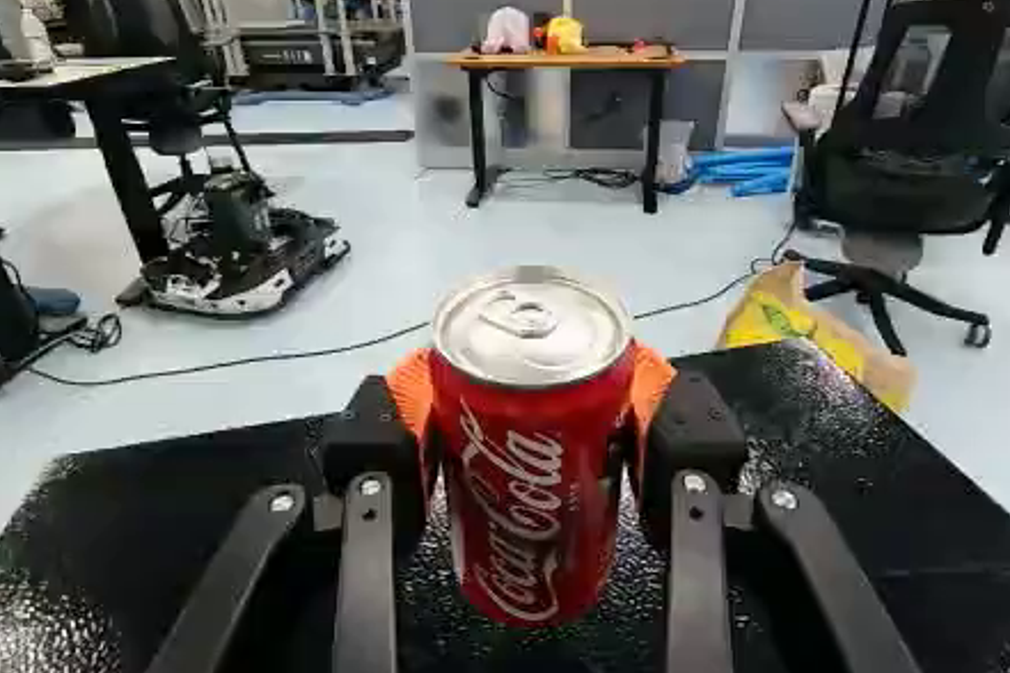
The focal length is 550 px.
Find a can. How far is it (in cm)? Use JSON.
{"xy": [534, 342], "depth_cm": 15.0}
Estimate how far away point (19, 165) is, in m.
3.425
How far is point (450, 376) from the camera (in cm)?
14.5
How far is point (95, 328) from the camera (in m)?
1.759
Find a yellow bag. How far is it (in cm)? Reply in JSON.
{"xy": [772, 312], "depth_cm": 144.5}
